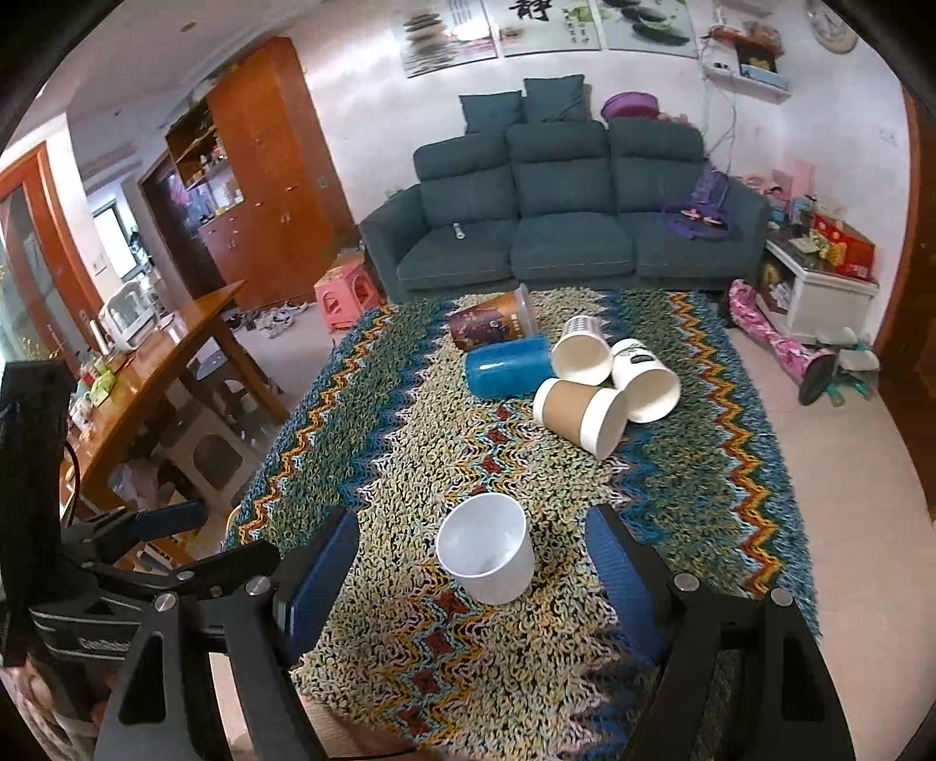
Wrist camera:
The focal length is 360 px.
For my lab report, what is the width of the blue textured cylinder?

64 mm

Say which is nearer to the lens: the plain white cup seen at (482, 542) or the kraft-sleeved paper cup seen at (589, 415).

the plain white cup

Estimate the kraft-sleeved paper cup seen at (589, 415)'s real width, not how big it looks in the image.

57 mm

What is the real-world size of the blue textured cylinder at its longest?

99 mm

